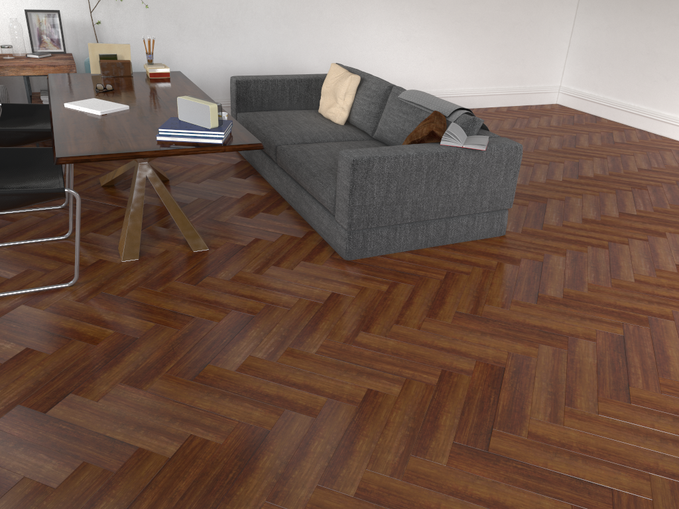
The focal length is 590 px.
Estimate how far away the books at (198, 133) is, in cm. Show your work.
Edge pixels: (159, 134), (231, 128)
True span ≈ 39.4 cm
Span in pixels = sqrt((231 - 159)^2 + (134 - 128)^2) = 72 px
Distance = focal length * true span / span in pixels = 590 * 39.4 / 72 = 322.9 cm
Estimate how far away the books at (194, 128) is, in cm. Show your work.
Edge pixels: (161, 124), (231, 127)
True span ≈ 37.5 cm
Span in pixels = sqrt((231 - 161)^2 + (127 - 124)^2) = 70 px
Distance = focal length * true span / span in pixels = 590 * 37.5 / 70 = 316.1 cm
